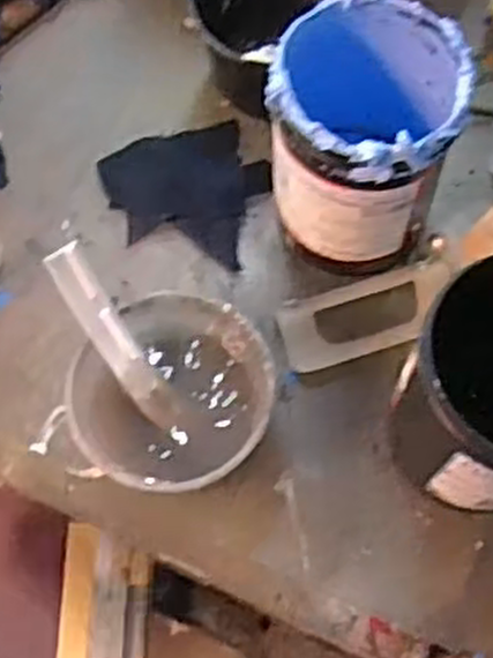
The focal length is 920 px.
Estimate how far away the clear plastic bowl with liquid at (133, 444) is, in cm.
55.4
